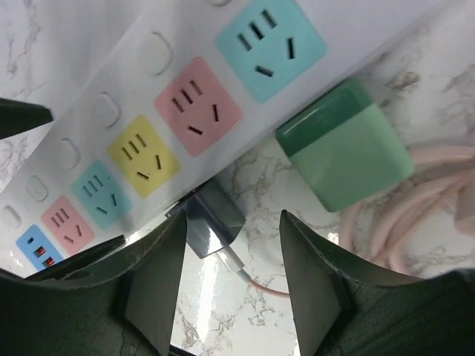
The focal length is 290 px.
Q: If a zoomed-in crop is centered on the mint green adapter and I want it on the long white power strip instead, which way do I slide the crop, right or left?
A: Left.
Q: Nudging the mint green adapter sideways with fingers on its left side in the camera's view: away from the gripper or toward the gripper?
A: Away from the gripper.
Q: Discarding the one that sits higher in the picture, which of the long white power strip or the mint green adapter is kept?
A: The mint green adapter.
